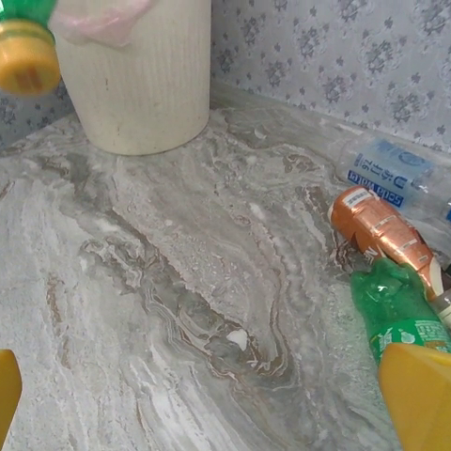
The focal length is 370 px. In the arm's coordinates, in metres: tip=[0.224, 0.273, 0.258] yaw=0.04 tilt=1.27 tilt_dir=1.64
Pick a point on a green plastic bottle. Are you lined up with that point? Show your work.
Green plastic bottle: at (389, 298)
Spot straight below the gripper: below the picture
Offset right in the picture: about 0.149 m
Offset up in the picture: about 0.139 m
Picture right, in the arm's axes = (cos(yaw), sin(yaw)) = (cos(0.04), sin(0.04)) = (0.999, 0.040)
Picture up, in the arm's axes = (-sin(yaw), cos(yaw)) = (-0.040, 0.999)
Move = offset right * picture right + offset up * picture up = 0.149 * (0.999, 0.040) + 0.139 * (-0.040, 0.999) = (0.143, 0.145) m
New position = tip + move = (0.224, 0.273) + (0.143, 0.145) = (0.367, 0.418) m
Length of the move = sqrt(0.143^2 + 0.145^2) = 0.204 m
Lined up (within 0.02 m)? 0.204 >= 0.02, so no
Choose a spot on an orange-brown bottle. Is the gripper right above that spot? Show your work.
Orange-brown bottle: at (370, 225)
Spot straight below the gripper: below the picture
Offset right in the picture: about 0.162 m
Offset up in the picture: about 0.226 m
Picture right, in the arm's axes = (cos(yaw), sin(yaw)) = (cos(0.04), sin(0.04)) = (0.999, 0.040)
Picture up, in the arm's axes = (-sin(yaw), cos(yaw)) = (-0.040, 0.999)
Move = offset right * picture right + offset up * picture up = 0.162 * (0.999, 0.040) + 0.226 * (-0.040, 0.999) = (0.153, 0.232) m
New position = tip + move = (0.224, 0.273) + (0.153, 0.232) = (0.377, 0.505) m
Length of the move = sqrt(0.153^2 + 0.232^2) = 0.278 m
Lined up (within 0.02 m)? 0.278 >= 0.02, so no
